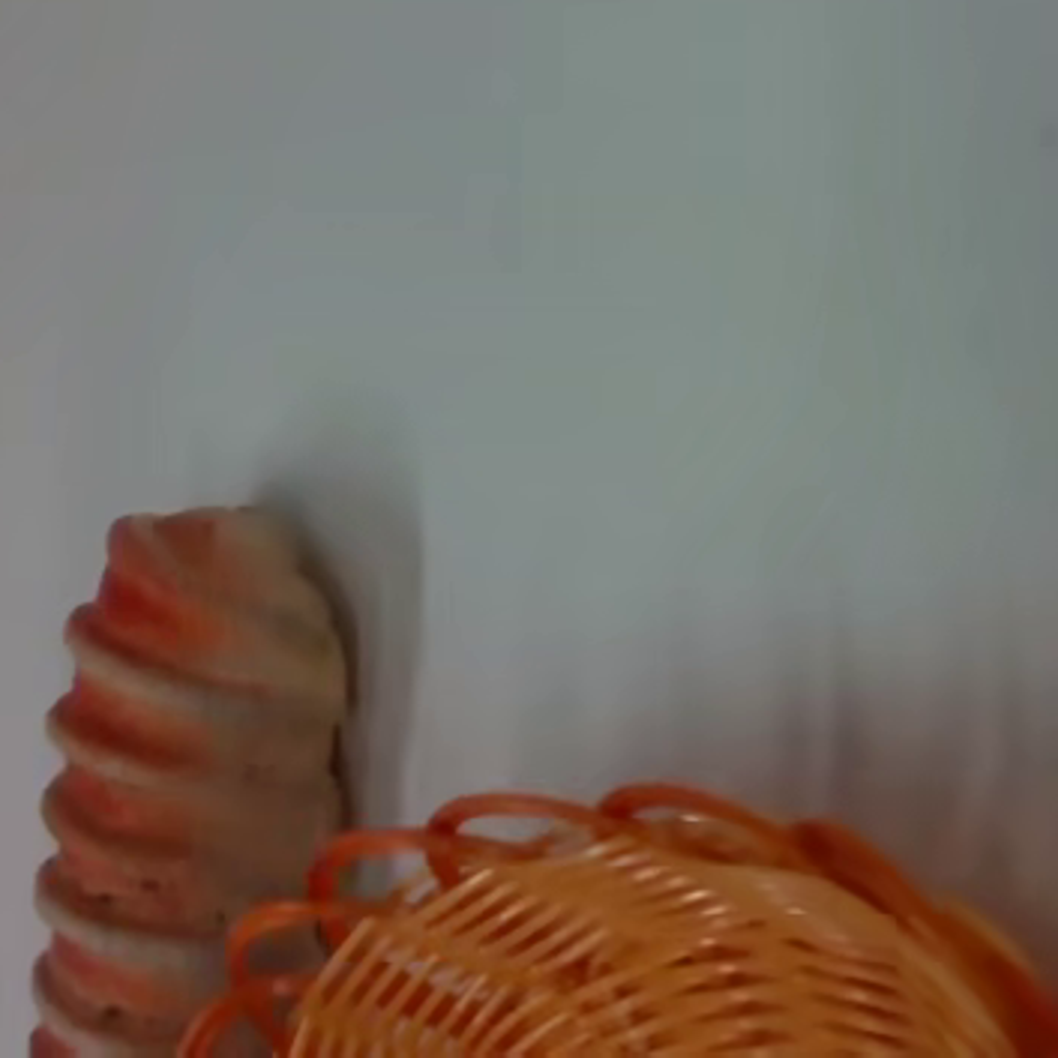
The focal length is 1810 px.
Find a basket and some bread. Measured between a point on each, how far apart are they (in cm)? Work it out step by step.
Basket: at (624, 987), depth ~ 22.0 cm
Bread: at (196, 777), depth ~ 31.2 cm
Offset across the image ~ 7.6 cm
Depth offset = 31.2 - 22.0 = 9.2 cm
Total distance = sqrt(offset across the image**2 + depth offset**2) = sqrt(7.6**2 + 9.2**2) = 11.9 cm
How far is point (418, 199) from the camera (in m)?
0.325
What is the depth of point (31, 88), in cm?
44.7
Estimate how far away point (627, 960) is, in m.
0.219
